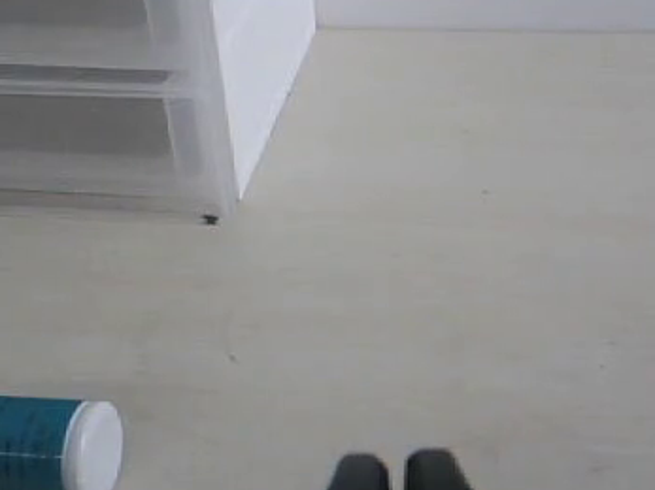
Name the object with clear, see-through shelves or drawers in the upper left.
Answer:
It is a storage unit with translucent shelves or drawers.
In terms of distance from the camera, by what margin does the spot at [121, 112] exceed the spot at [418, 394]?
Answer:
About 99mm.
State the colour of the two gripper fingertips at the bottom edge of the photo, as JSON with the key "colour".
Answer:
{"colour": "black"}
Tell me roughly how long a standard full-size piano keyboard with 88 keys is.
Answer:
A standard 88-key piano keyboard is roughly 1.2 metres long.
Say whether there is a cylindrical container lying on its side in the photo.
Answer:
Yes, a cylindrical container is lying on its side at the lower left.
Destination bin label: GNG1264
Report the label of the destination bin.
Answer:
The destination bin label is GNG1264.
